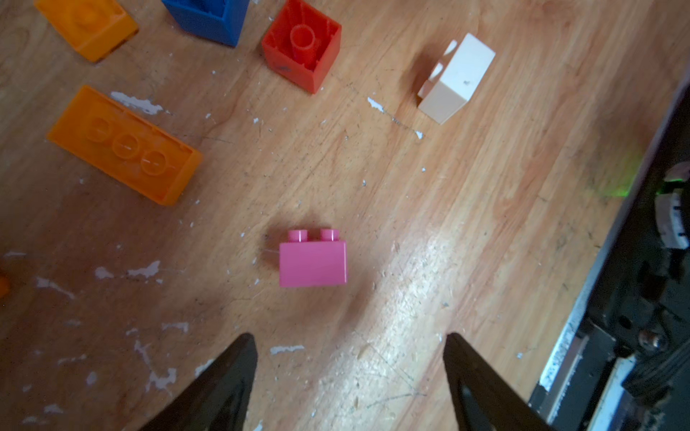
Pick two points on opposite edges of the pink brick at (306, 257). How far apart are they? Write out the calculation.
Physical span ~ 3.2 cm
Endpoints: (279, 258), (346, 256)
Span in the image = sqrt((346 - 279)**2 + (258 - 256)**2) = 67 px
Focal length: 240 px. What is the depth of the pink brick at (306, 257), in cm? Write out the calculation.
Distance from the camera = focal length * physical span / span in the image = 240 * 3.2 / 67 = 11.5 cm
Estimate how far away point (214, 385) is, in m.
0.072
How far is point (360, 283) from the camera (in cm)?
14.7
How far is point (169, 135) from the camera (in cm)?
12.6
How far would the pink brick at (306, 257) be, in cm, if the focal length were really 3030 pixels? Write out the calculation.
Distance from the camera = focal length * physical span / span in the image = 3030 * 3.2 / 67 = 144.7 cm
